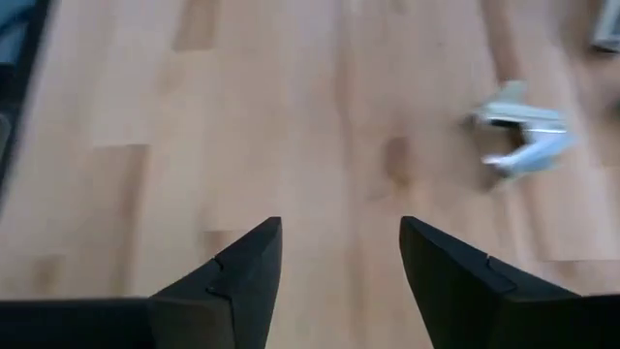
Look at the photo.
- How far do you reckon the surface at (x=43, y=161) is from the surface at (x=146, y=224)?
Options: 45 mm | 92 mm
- 92 mm
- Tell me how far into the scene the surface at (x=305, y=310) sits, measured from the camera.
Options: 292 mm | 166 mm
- 166 mm
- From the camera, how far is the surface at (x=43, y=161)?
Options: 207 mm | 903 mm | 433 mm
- 207 mm
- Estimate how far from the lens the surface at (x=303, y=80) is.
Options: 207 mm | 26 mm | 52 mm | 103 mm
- 207 mm
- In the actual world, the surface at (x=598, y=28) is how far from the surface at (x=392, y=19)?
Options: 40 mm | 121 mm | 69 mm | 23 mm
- 121 mm
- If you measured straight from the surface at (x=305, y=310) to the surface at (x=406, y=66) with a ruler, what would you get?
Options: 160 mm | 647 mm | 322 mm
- 160 mm
